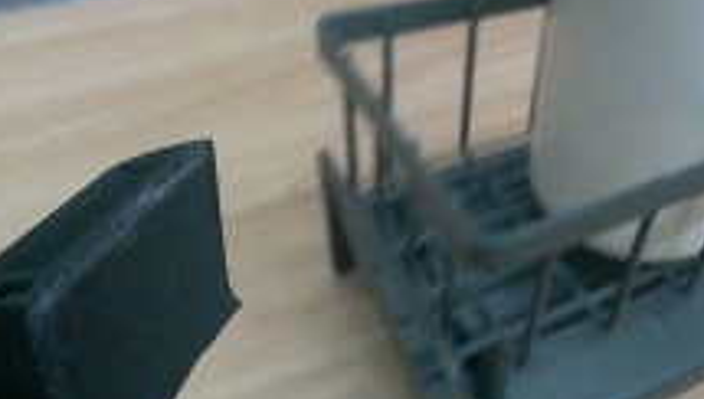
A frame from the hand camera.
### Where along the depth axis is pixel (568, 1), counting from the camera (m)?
around 0.158 m

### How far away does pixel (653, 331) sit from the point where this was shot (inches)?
around 8.3 in

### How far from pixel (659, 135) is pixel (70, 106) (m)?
around 0.266 m

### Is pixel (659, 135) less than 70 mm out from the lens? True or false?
false

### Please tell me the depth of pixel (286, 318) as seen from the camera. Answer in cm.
around 24.5 cm

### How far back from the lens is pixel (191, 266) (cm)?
around 9.0 cm

